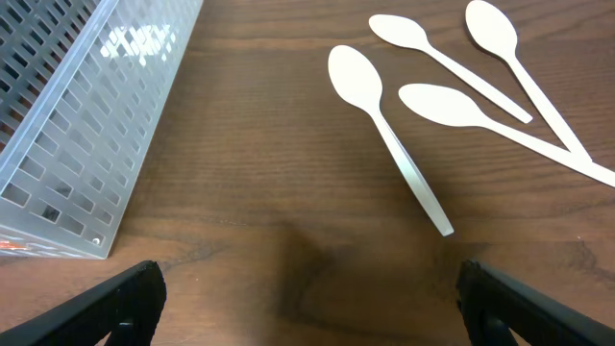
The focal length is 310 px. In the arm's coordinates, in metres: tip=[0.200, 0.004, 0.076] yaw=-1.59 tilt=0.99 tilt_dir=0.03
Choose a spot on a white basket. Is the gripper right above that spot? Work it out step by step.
White basket: pixel (92, 51)
Where the gripper would land: (315, 321)
Gap right in the image ≈ -0.124 m
Gap up in the image ≈ 0.130 m
Image right, in the arm's axes = (cos(yaw), sin(yaw)) = (cos(-1.59), sin(-1.59)) = (-0.019, -1.000)
Image up, in the arm's axes = (-sin(yaw), cos(yaw)) = (1.000, -0.019)
Move = gap right × image right + gap up × image up = -0.124 × (-0.019, -1.000) + 0.130 × (1.000, -0.019) = (0.132, 0.122) m
New position = tip + move = (0.200, 0.004) + (0.132, 0.122) = (0.332, 0.126) m
Distance to move = √(0.132² + 0.122²) = 0.180 m
Lined up (within 0.02 m)? 0.180 ≥ 0.02, so no
